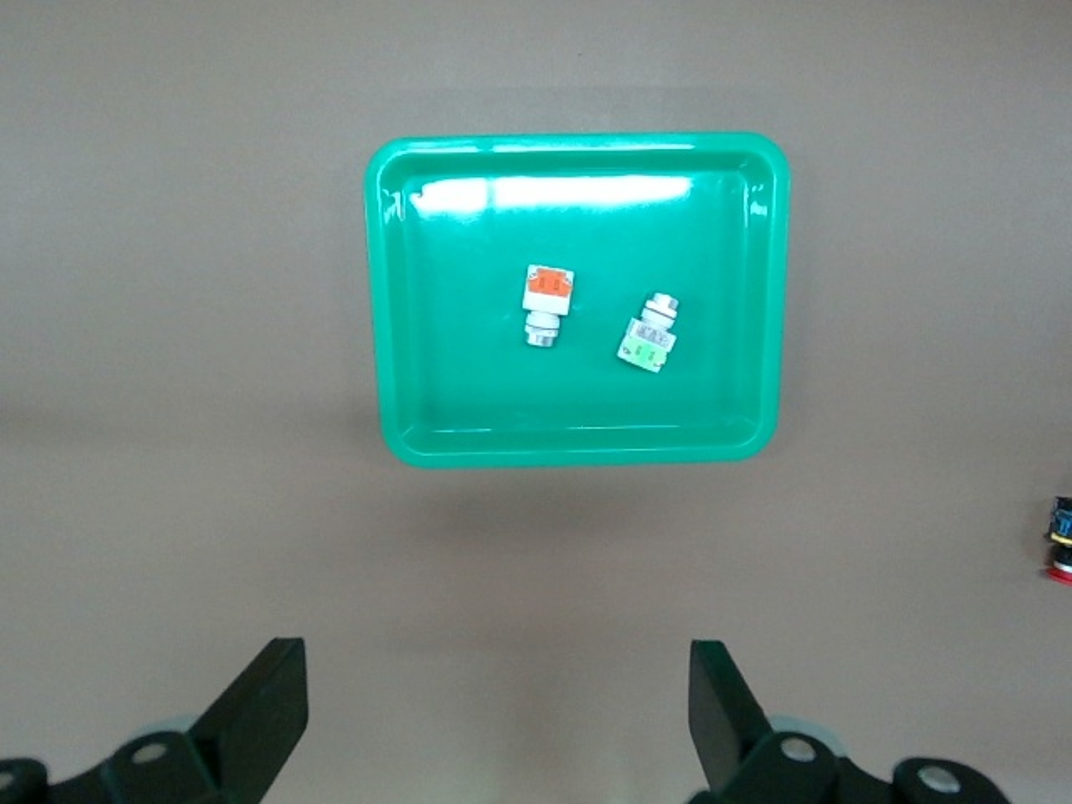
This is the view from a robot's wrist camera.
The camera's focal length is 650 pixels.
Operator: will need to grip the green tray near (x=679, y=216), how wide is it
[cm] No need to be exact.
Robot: 33
